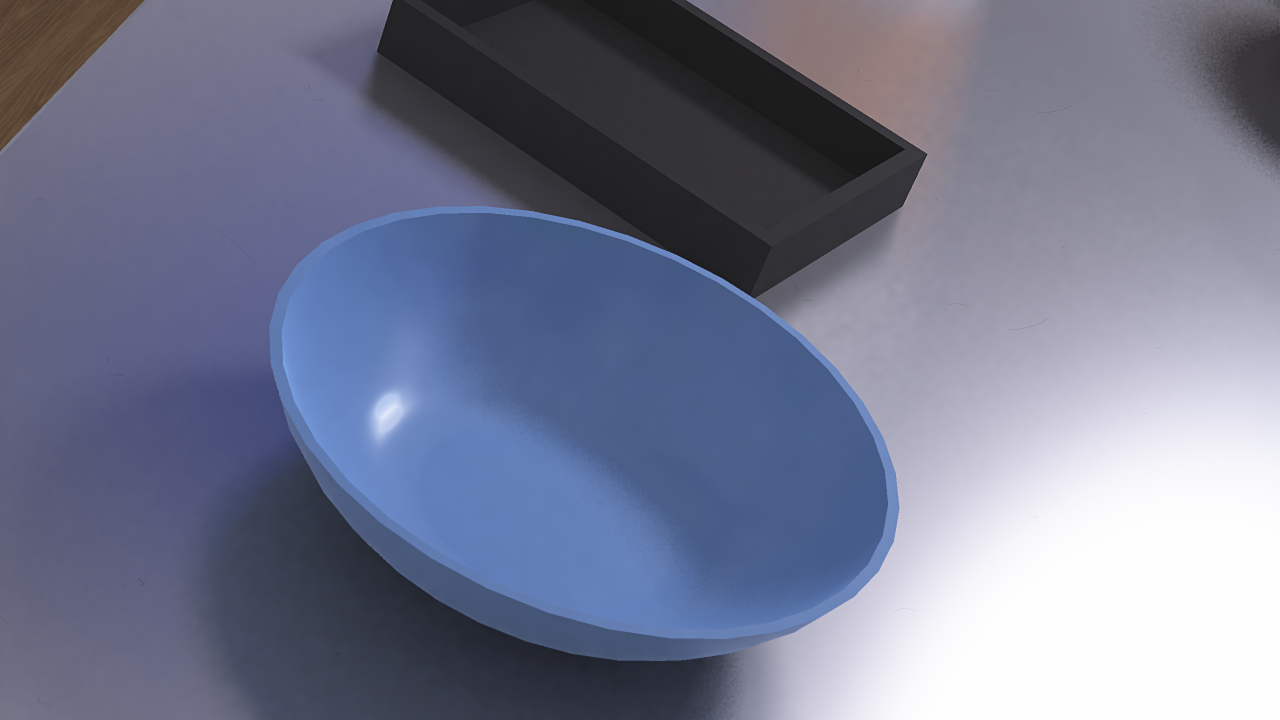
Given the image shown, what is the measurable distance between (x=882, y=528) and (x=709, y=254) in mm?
162

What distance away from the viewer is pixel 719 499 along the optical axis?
24.46 inches

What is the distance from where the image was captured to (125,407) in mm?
584

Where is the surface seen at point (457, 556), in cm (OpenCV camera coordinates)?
(-4.4, 4.8, 57.5)

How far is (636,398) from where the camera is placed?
0.640 metres

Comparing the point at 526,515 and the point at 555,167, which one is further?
the point at 555,167

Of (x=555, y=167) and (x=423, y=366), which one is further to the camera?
(x=555, y=167)

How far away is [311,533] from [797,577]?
12.0 cm

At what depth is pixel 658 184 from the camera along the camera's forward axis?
2.364ft

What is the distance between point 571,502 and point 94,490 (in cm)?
12.1

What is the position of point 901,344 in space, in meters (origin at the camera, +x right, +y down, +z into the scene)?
(0.080, -0.005, 0.729)

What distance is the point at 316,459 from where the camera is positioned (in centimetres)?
52.9

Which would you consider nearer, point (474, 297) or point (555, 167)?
point (474, 297)

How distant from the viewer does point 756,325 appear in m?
0.639

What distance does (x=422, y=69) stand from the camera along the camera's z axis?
756 mm

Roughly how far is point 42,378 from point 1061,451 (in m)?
0.303

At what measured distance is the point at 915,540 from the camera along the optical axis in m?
0.650
